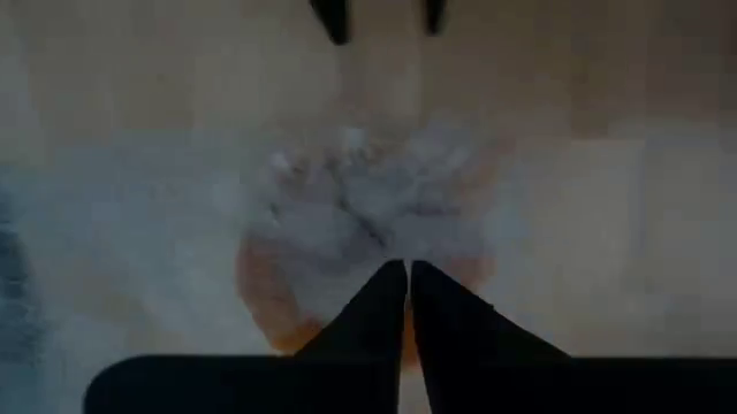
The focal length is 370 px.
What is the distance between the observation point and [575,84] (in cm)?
20.3

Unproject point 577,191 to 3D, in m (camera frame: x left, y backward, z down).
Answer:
(-0.121, -0.216, -0.010)

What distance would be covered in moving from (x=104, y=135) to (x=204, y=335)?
0.12 metres

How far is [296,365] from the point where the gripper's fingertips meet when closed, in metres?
0.08

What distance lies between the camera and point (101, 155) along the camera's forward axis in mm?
199

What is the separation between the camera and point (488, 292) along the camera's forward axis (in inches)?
8.81

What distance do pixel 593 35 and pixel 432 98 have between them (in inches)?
3.65

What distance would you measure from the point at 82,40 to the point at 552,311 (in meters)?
0.30

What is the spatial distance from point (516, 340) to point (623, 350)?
0.774 feet

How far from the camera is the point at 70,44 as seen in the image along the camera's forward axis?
18.8 centimetres

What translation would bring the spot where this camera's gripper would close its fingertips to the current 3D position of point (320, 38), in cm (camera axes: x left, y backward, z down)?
(3.6, -8.3, -10.7)

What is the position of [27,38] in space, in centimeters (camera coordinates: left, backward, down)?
(17.5, -18.9, -8.7)

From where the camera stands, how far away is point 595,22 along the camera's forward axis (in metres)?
0.20

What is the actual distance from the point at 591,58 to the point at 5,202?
32.9cm

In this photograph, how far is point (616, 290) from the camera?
22.9 centimetres

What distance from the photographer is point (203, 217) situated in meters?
0.21

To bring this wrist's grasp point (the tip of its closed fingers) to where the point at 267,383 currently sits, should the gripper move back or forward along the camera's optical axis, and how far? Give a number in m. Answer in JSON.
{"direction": "back", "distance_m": 0.074}

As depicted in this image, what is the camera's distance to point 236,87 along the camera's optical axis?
19.4 cm

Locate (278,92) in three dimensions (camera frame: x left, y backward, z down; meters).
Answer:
(0.048, -0.196, -0.061)

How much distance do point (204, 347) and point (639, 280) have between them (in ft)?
0.88

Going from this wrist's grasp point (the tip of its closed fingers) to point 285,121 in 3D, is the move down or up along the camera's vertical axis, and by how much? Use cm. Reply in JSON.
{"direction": "up", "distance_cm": 6.5}

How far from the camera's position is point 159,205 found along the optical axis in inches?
8.05
